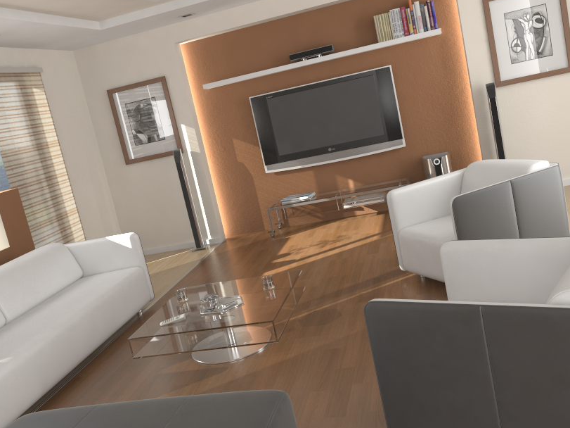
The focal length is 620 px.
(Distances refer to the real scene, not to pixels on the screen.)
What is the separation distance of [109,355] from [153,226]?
3210 mm

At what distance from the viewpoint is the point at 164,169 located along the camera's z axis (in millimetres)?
7209

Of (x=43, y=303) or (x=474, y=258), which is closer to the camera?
(x=474, y=258)

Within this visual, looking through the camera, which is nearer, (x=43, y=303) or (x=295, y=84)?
(x=43, y=303)

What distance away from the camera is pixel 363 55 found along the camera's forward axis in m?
6.73

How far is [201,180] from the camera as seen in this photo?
715cm

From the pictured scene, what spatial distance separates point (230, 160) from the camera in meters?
7.29

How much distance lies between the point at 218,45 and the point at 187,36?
1.25 feet

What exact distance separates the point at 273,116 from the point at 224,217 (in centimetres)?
137

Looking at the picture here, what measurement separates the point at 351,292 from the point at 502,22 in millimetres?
3352

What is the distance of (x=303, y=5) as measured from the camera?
649cm

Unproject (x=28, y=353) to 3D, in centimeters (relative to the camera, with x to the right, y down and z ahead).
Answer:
(-150, 81, 361)

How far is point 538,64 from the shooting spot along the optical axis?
617 centimetres

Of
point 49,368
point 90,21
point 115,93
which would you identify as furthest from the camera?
point 115,93

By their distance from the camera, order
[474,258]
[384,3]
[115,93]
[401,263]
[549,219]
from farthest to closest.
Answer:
[115,93], [384,3], [401,263], [549,219], [474,258]

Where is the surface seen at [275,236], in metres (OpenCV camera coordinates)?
(-0.10, 0.25, 6.96)

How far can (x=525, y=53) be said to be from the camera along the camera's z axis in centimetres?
617

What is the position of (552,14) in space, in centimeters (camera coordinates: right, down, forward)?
(257, -192, 605)

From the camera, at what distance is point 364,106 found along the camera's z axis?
22.2 ft

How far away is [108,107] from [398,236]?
4145 millimetres

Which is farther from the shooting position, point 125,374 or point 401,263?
point 401,263

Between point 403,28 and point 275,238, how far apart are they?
258 centimetres

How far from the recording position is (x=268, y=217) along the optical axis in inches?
271
